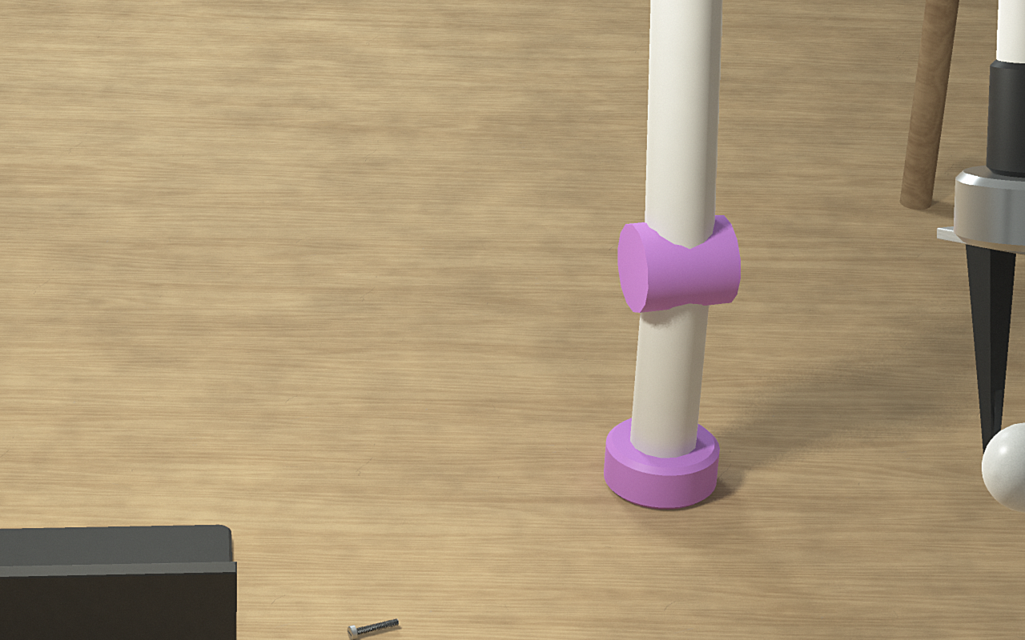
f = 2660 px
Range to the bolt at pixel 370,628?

Around 1.75 metres.

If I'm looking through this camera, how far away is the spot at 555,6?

About 2.72 metres.

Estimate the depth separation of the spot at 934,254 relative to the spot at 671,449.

0.38 metres more distance.

